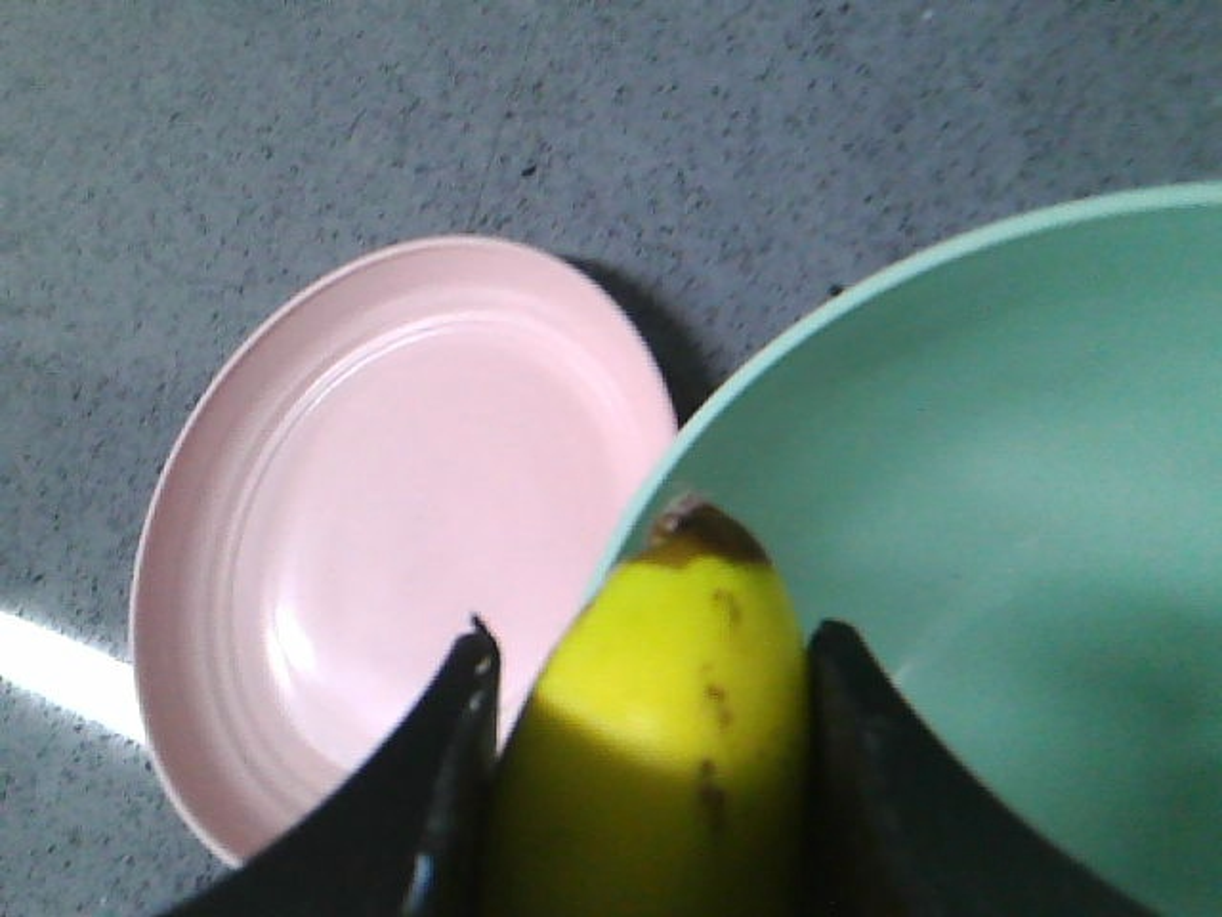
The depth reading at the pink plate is 0.317 m.
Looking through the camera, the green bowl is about 0.204 m away.
